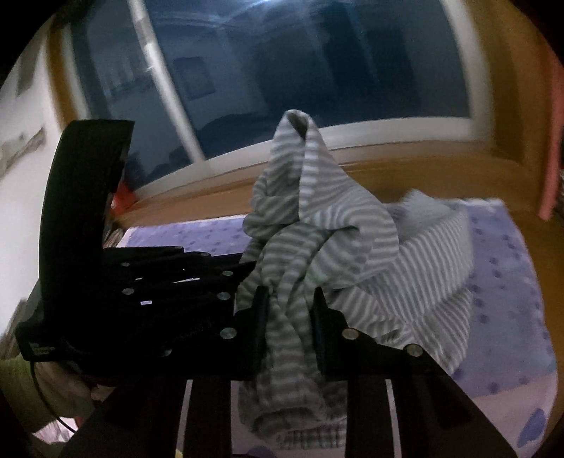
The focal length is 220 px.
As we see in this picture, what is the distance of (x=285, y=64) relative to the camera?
1.032 feet

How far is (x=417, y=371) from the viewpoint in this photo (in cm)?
5.6

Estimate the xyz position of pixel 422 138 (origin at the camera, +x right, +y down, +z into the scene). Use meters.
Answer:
(0.239, -0.168, 0.287)

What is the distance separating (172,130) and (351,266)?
0.622m

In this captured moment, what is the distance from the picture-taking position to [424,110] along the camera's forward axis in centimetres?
26.4

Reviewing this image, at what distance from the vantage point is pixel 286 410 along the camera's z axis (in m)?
0.073

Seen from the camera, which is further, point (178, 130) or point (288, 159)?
point (178, 130)

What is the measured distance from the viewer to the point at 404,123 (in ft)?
0.965

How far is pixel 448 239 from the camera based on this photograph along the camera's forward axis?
156mm

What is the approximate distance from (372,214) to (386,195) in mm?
199

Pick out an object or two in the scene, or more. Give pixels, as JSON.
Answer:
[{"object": "dark window", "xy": [317, 63]}]

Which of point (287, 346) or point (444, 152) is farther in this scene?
point (444, 152)

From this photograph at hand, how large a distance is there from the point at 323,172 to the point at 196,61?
494mm

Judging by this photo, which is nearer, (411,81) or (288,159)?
(288,159)

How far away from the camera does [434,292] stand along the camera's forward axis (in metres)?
0.149

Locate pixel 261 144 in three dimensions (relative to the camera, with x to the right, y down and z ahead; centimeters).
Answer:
(-4.9, -20.6, 45.1)

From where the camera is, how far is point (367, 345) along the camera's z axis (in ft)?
0.248

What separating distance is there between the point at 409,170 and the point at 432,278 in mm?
175
